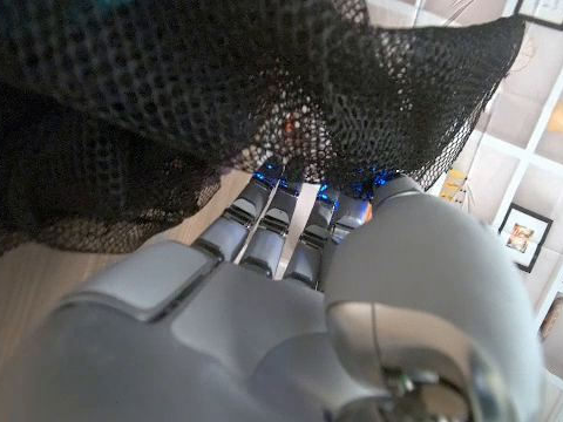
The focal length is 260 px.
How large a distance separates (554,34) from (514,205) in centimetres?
30.7

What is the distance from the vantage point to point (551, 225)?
0.48m

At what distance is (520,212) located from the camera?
1.605 ft

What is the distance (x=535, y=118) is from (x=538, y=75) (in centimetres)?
7.6

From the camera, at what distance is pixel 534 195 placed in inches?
18.99

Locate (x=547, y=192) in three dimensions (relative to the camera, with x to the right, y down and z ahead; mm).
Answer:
(543, -35, 478)

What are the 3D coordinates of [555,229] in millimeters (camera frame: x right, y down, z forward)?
(568, 34, 481)

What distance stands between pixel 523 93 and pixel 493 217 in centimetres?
23.2

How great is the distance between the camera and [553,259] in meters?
0.49

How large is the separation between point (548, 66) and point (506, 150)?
16.2 centimetres

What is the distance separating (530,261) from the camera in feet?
1.62

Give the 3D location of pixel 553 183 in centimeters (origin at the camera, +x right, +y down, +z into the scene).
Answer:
(55.3, -5.2, 47.5)

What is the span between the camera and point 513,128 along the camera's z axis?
47.9 cm

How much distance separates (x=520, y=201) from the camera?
0.49 m

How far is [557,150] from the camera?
469 millimetres

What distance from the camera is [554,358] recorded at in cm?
50.3

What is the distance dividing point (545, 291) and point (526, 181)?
22.6 centimetres
